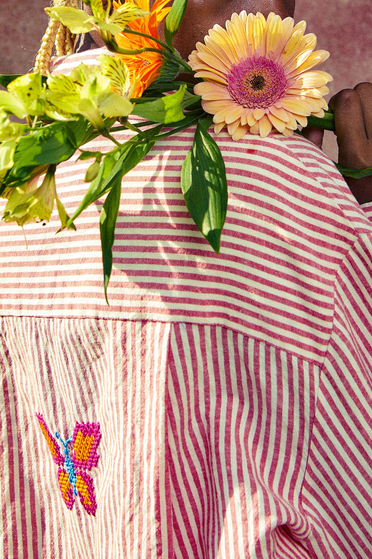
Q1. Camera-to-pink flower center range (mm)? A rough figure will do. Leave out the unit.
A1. 539

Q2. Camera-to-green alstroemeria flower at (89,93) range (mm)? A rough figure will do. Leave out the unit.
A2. 420

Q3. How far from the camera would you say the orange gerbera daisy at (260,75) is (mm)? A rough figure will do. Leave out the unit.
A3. 538

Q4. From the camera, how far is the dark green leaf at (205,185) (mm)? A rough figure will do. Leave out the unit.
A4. 516

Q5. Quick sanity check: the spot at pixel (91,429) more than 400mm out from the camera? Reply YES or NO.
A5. YES

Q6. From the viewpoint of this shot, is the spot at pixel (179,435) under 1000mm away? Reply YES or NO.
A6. YES

